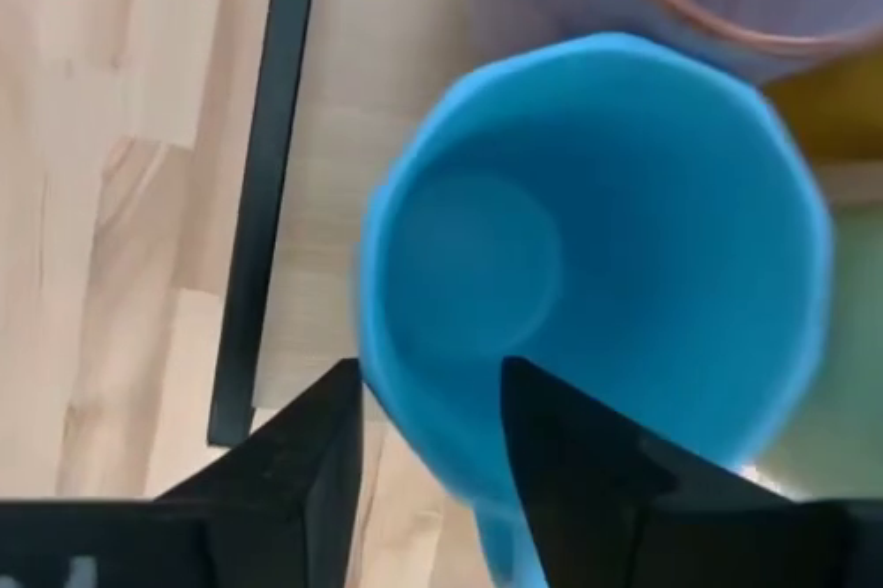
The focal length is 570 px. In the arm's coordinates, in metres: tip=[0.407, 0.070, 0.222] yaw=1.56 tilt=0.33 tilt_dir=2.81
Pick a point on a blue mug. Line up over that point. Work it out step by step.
Blue mug: pixel (597, 230)
Where the gripper would land: (361, 291)
Gap right in the image ≈ 0.051 m
Gap up in the image ≈ 0.030 m
Image right, in the arm's axes = (cos(yaw), sin(yaw)) = (cos(1.56), sin(1.56)) = (0.011, 1.000)
Image up, in the arm's axes = (-sin(yaw), cos(yaw)) = (-1.000, 0.011)
Move = gap right × image right + gap up × image up = 0.051 × (0.011, 1.000) + 0.030 × (-1.000, 0.011) = (-0.029, 0.051) m
New position = tip + move = (0.407, 0.070) + (-0.029, 0.051) = (0.378, 0.121) m
Distance to move = √((-0.029)² + 0.051²) = 0.059 m
Already lined up (within 0.02 m)? 0.059 ≥ 0.02, so no
